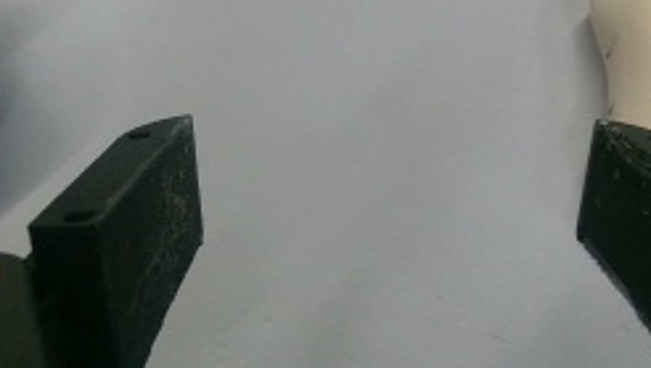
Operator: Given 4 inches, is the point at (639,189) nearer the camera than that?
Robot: Yes.
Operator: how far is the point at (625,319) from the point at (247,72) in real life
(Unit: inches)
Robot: Best guess: 6.2 inches.
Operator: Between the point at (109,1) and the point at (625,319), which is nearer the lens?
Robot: The point at (625,319), I think.
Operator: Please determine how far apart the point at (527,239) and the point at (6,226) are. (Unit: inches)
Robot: About 7.1 inches, straight-line.
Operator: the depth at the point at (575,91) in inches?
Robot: About 8.2 inches.
